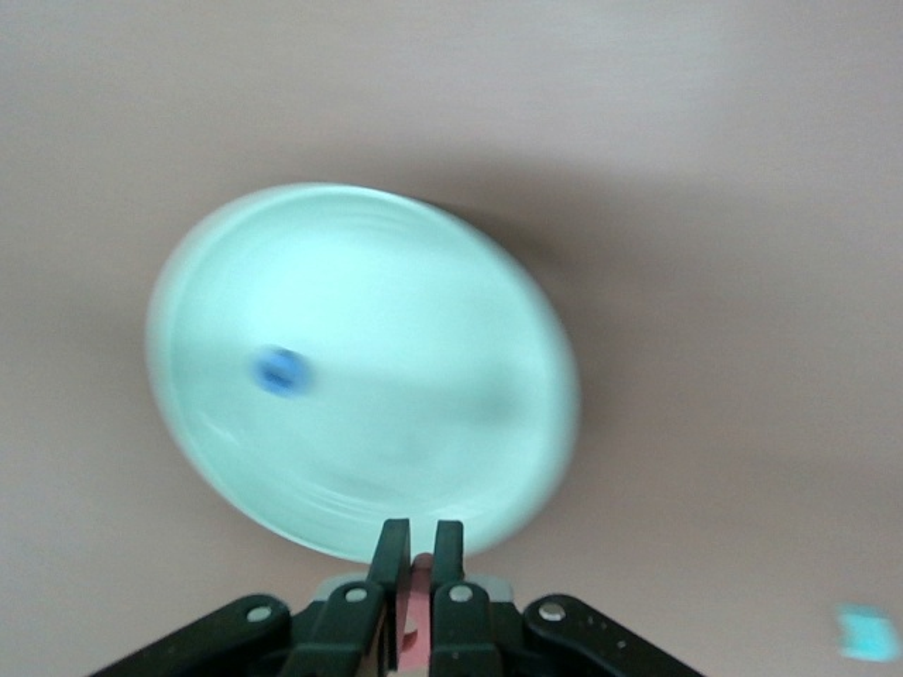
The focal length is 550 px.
Any idea how wide the green plate is? Round it. Tell me briefly.
Looks like 23 centimeters.

So how far away from us is the green plate in this picture? Round it. Answer in a sentence.
It's roughly 28 centimeters from the lens.

